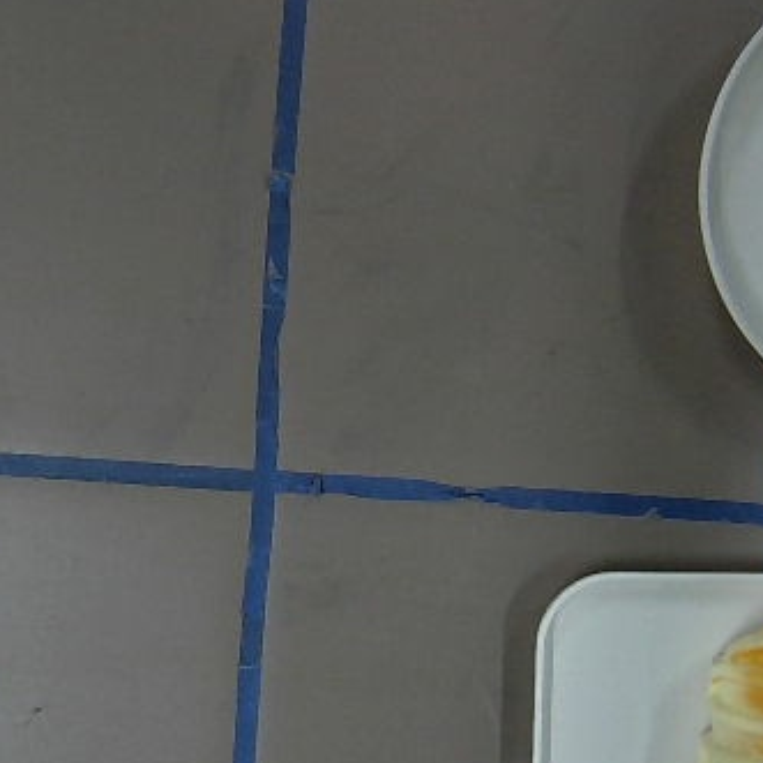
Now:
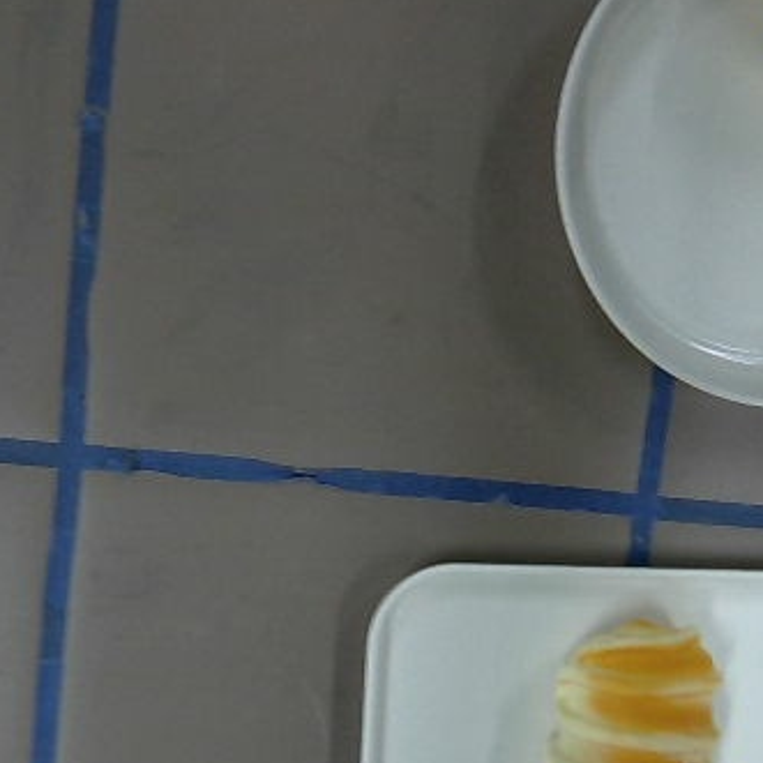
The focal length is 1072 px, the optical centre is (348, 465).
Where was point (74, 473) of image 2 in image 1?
[268, 497]
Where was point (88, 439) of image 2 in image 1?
[280, 465]
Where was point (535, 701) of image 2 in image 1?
[688, 698]
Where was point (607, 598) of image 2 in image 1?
[753, 601]
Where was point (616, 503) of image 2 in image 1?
[757, 514]
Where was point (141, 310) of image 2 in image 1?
[326, 350]
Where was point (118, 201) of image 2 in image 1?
[305, 255]
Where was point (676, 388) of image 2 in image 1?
out of view
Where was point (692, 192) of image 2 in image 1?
out of view
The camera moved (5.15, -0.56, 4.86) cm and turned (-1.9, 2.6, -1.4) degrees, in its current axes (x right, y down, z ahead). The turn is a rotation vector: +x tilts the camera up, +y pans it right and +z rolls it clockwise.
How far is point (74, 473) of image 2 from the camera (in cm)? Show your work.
Same point in image 1: (268, 497)
Lens distortion: small
Without the rotation = (268, 497) rotated by (1.9, -2.6, 1.4) degrees = (219, 459)
Disparity in x = 219 - 74 = 145 px
Pixels from centre = 219 - 348 = -129 px
Depth = (focal length * move right - pixels from centre * move ahead) / disparity = (1072 * 5.15 - (-129) * 4.86) / 145 = (5520.8 - (-626.94)) / 145 = 6147.74 / 145 = 42.4 cm
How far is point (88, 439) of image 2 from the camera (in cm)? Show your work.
Same point in image 1: (280, 465)
Lens distortion: small
Without the rotation = (280, 465) rotated by (1.9, -2.6, 1.4) degrees = (231, 427)
Disparity in x = 231 - 88 = 143 px
Pixels from centre = 231 - 348 = -117 px
Depth = (focal length * move right - pixels from centre * move ahead) / disparity = (1072 * 5.15 - (-117) * 4.86) / 143 = (5520.8 - (-568.62)) / 143 = 6089.42 / 143 = 42.6 cm
